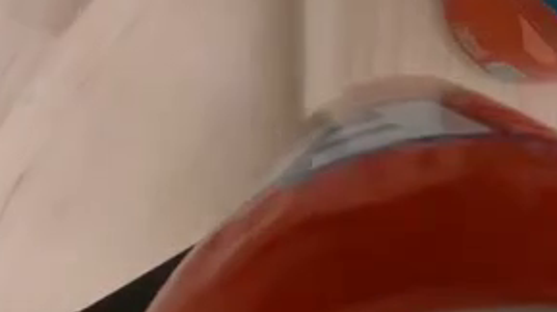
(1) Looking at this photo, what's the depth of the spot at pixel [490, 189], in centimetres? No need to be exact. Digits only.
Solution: 6
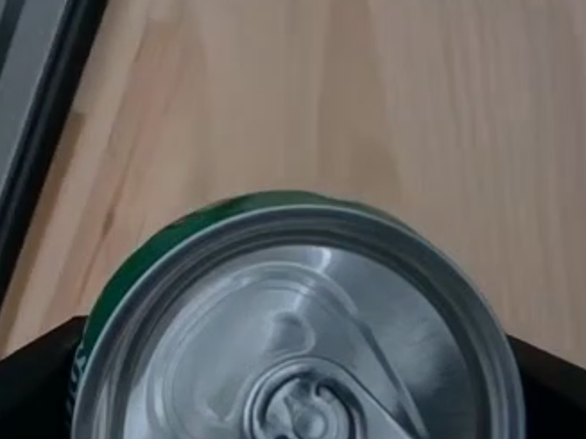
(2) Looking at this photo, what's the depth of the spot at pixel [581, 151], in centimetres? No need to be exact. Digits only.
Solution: 28
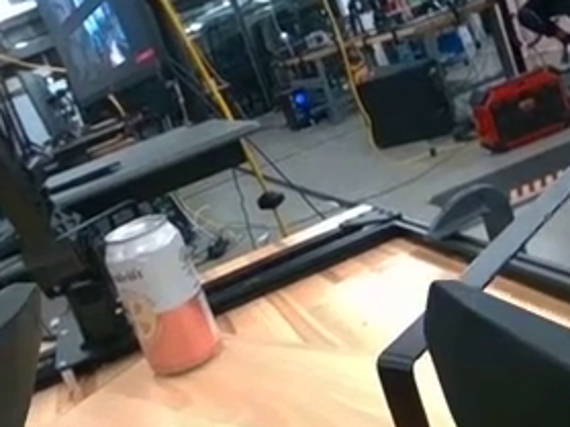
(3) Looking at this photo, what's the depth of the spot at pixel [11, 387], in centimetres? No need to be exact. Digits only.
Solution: 9
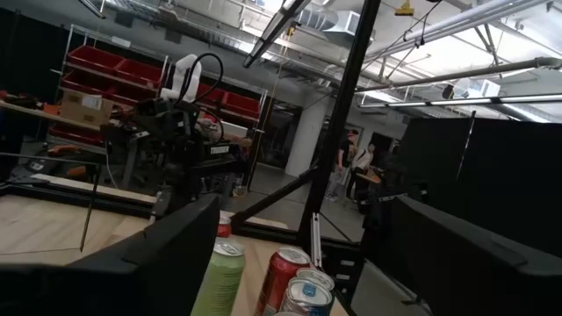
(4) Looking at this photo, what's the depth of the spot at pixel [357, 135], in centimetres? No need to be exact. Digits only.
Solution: 483
